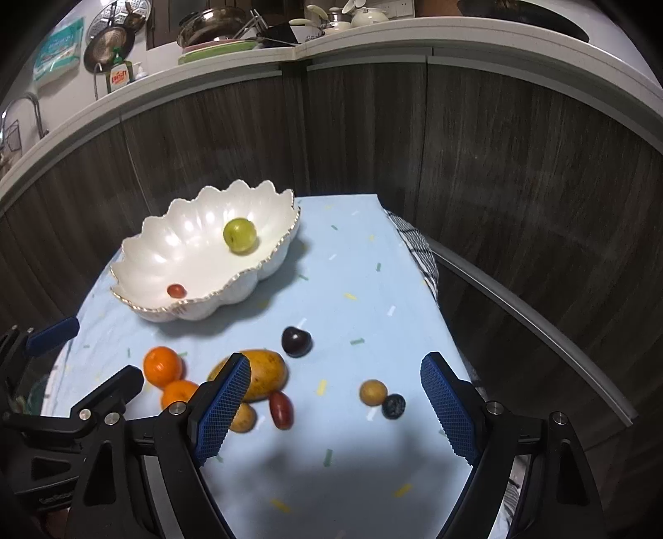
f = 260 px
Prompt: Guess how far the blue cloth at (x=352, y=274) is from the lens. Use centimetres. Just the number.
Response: 31

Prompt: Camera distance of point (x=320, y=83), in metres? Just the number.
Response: 0.45

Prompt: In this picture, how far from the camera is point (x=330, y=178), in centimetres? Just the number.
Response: 61

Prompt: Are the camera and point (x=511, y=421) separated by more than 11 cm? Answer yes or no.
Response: No.

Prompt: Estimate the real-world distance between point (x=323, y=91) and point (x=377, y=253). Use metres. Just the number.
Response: 0.42

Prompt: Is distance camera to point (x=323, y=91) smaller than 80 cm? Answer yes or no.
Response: Yes.

